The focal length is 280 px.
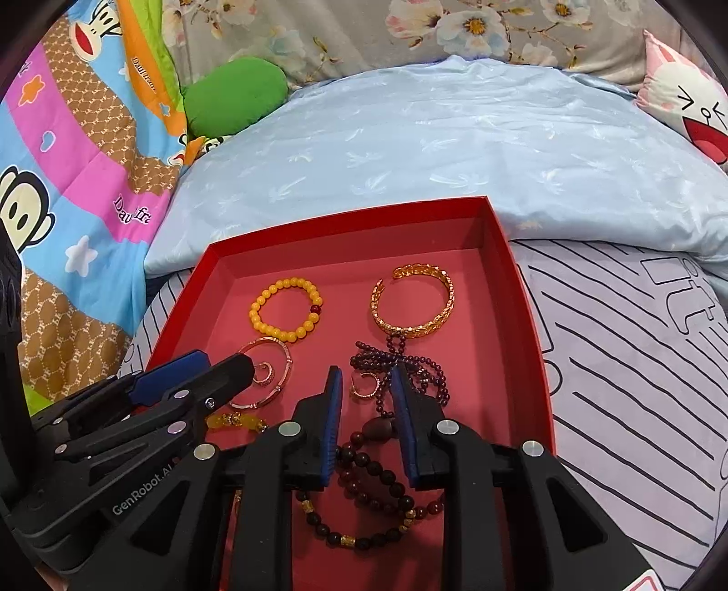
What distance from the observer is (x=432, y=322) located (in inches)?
6.64

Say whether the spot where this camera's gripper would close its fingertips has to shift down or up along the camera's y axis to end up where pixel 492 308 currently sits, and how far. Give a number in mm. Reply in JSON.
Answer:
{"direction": "up", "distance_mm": 35}

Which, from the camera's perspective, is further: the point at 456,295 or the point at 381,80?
the point at 381,80

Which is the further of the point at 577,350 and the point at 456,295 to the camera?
the point at 456,295

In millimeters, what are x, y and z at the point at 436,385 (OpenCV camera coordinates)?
(40, 44, 149)

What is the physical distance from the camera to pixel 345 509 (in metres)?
0.120

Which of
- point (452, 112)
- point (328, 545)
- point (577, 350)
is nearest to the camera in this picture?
point (328, 545)

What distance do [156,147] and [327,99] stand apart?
16.99 inches

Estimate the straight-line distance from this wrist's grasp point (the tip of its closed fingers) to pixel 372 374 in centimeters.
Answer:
3.6

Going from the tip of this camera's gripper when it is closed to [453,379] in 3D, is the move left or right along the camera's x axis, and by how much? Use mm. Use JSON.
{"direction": "right", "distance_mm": 49}

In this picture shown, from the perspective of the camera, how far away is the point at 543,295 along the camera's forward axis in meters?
0.165

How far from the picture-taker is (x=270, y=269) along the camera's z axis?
247 mm

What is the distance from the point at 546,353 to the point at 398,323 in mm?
98

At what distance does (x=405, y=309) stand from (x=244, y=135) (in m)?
0.670

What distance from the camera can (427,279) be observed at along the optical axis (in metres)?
0.200

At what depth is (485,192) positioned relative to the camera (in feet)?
0.642

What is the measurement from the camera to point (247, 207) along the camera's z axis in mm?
275

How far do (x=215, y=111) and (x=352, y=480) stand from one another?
0.890 meters

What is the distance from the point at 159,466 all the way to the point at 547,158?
345 millimetres

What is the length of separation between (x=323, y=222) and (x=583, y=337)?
0.650 feet

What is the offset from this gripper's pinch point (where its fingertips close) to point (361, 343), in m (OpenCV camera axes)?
(-0.004, -0.013, 0.045)

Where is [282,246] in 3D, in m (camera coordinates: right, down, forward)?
(-0.069, -0.050, 0.224)

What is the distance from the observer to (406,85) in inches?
19.77

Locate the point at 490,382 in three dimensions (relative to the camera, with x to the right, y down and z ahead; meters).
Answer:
(0.071, 0.043, 0.144)

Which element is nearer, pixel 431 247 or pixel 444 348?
pixel 444 348

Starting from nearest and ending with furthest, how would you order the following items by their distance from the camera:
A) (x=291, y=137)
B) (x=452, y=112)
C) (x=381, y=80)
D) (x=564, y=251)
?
(x=564, y=251) < (x=452, y=112) < (x=291, y=137) < (x=381, y=80)

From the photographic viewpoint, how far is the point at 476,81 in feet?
1.530
